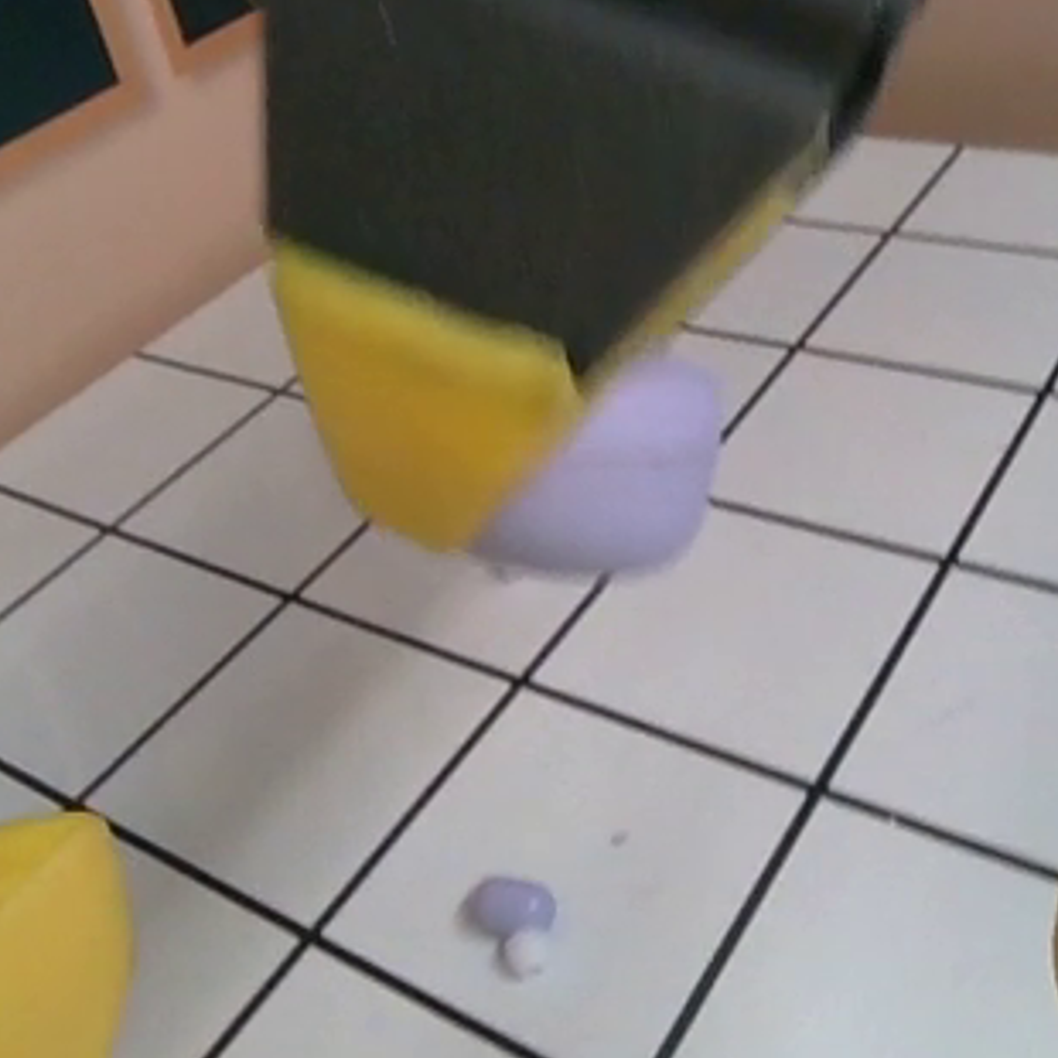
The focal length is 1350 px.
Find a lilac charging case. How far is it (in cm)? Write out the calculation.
Pixel: (616, 469)
Edge pixels: (551, 576), (715, 392)
Apparent size = √((715 - 551)² + (576 - 392)²) = 246 px
Physical size ≈ 4.0 cm
Distance = focal length · physical size / apparent size = 1350 · 4.0 / 246 = 22.0 cm
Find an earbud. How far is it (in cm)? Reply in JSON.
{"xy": [510, 916], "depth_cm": 33.8}
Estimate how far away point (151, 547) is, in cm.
51.2
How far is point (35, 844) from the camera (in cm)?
8.4
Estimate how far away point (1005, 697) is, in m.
0.381
